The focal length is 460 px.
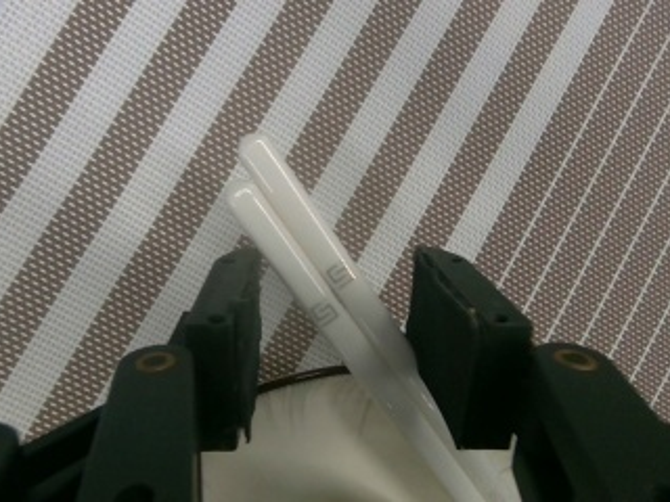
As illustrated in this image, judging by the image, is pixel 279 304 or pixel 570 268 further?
pixel 570 268

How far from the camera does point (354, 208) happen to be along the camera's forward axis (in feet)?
0.453

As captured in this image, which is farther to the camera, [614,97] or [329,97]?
[614,97]

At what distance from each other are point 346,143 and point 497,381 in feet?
0.278

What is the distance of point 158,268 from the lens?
12.3 cm

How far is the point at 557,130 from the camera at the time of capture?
0.157 m

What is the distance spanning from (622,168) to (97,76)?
170mm

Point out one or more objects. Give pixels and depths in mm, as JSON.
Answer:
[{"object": "striped mat", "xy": [63, 233], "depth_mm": 116}, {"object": "bowl", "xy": [313, 440], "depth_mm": 136}]

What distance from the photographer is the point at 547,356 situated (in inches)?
2.77

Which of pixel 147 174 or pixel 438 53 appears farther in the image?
pixel 438 53

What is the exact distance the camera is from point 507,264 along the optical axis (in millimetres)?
154

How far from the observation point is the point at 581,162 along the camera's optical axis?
6.29 inches

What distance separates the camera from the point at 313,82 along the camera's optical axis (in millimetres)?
133

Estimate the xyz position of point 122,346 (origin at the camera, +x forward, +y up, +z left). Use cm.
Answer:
(12.1, -2.6, 5.9)

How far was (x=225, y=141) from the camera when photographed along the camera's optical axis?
127 millimetres

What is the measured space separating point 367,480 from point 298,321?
51mm

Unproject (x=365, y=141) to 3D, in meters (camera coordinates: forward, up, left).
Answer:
(0.138, 0.033, -0.009)
